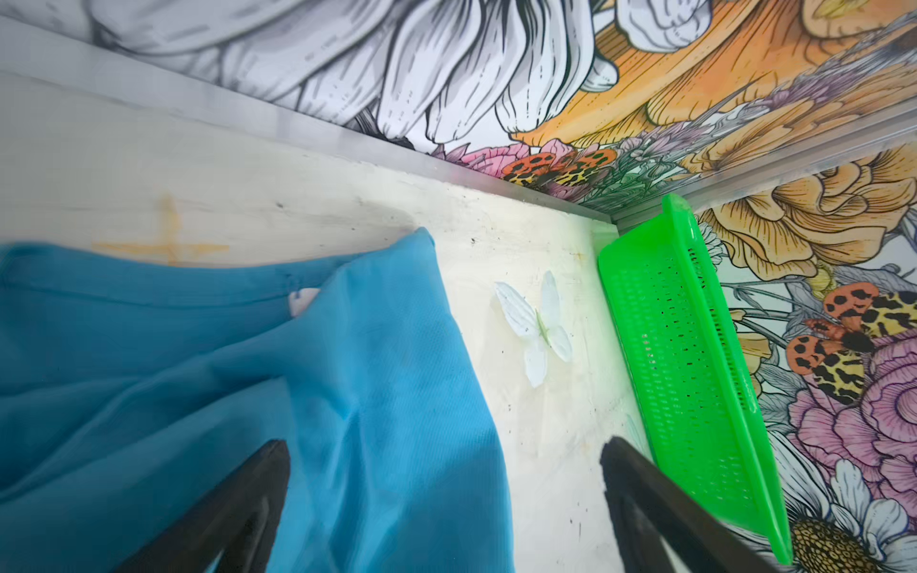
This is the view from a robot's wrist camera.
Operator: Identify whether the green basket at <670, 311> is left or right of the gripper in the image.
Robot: Right.
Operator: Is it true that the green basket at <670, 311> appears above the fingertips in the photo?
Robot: Yes.
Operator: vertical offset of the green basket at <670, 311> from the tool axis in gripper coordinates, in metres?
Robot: Down: 0.100 m.
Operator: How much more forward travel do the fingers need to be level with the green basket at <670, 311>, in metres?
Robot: 0.230 m.
